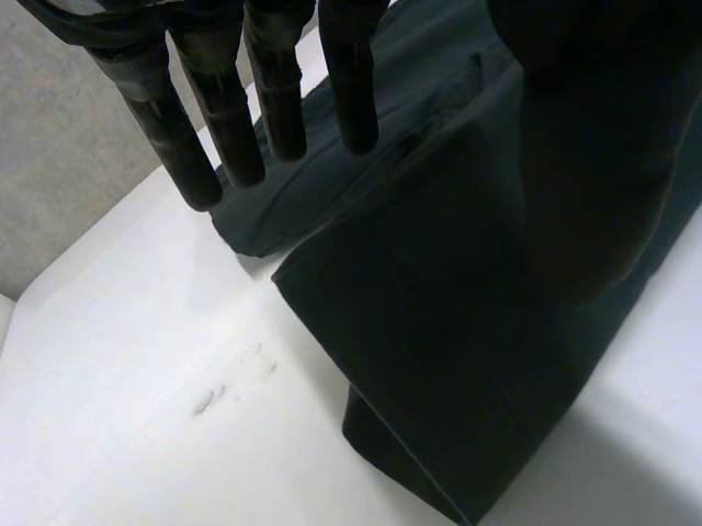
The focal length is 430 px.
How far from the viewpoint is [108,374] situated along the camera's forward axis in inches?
13.92

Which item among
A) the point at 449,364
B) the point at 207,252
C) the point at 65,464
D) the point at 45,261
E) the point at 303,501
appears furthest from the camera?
the point at 45,261

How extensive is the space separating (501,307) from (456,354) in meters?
0.024

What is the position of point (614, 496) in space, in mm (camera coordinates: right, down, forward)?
(84, 74, 137)

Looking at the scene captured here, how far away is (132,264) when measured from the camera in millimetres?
487

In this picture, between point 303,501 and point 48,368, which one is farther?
point 48,368

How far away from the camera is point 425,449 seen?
14.9 cm

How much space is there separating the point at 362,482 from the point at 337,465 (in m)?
0.016

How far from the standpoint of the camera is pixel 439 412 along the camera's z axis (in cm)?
15.0

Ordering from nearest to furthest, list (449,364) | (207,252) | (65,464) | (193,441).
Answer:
(449,364)
(193,441)
(65,464)
(207,252)

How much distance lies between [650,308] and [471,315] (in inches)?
3.11

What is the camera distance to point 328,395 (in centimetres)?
21.7

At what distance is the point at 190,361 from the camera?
0.987 feet

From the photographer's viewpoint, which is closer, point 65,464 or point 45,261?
point 65,464

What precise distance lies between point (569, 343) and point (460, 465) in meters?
0.062

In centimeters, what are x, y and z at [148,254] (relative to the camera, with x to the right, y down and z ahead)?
(-22.7, -1.3, 47.9)

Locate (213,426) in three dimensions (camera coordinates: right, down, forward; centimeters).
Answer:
(-7.9, 9.2, 24.6)

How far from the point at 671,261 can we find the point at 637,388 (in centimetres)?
6.1

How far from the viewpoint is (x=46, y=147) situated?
25.24 inches

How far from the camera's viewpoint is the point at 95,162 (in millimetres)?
680

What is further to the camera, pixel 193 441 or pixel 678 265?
pixel 193 441

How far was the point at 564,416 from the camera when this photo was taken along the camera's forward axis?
161mm

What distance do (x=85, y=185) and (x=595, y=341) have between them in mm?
753
